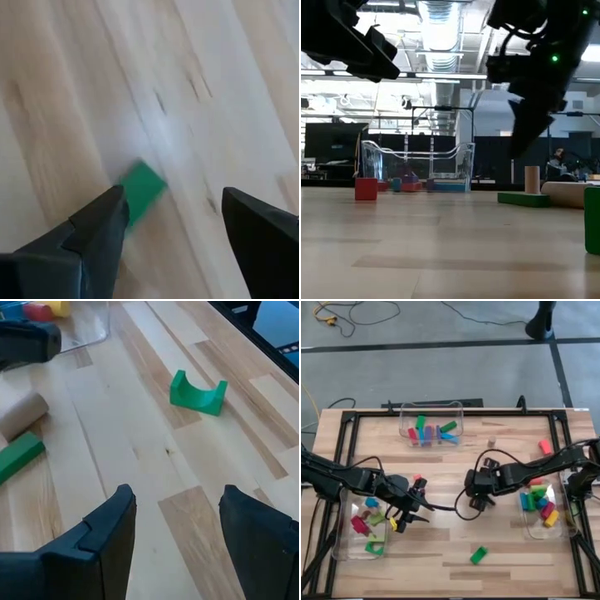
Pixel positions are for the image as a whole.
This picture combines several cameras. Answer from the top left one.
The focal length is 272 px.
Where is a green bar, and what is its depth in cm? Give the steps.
Pixel: (142, 190)
Edge pixels: (120, 179), (149, 206)
Apparent span = sqrt((149 - 120)^2 + (206 - 179)^2) = 40 px
True span: about 2.3 cm
Distance = focal length * true span / apparent span = 272 * 2.3 / 40 = 15.6 cm
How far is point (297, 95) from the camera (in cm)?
20.3
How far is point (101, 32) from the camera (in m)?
0.181
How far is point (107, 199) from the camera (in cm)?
9.0
